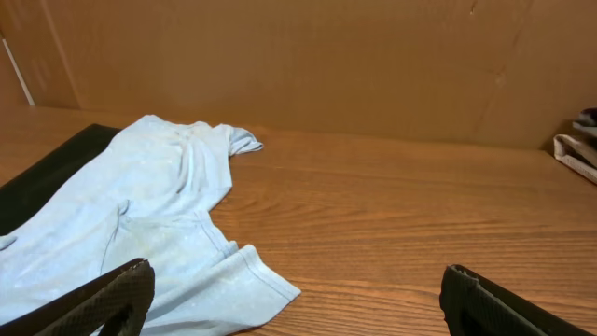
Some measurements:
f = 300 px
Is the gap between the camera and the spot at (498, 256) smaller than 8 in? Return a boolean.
false
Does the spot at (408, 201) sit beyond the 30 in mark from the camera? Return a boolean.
false
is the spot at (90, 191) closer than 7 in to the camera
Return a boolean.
false
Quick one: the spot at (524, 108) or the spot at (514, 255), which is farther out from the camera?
the spot at (524, 108)
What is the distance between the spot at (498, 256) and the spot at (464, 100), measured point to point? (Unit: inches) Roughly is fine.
14 in
